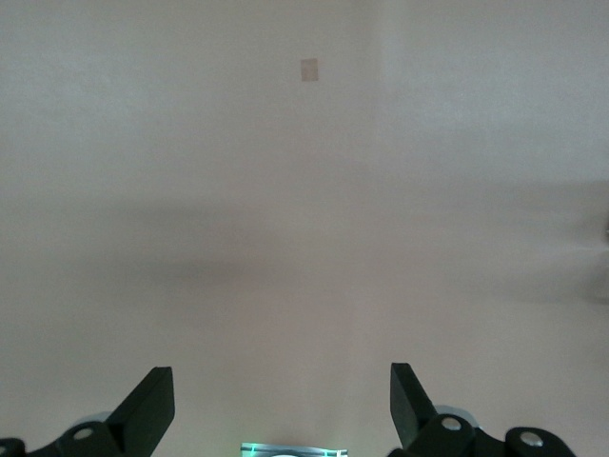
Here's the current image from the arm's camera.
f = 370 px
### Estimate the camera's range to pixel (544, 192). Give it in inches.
21.7

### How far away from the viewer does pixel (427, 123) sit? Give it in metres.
0.534

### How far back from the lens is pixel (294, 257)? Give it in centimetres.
58.6

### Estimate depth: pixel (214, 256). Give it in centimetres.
58.9

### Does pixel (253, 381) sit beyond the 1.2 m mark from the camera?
No.

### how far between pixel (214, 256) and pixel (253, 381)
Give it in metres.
0.232

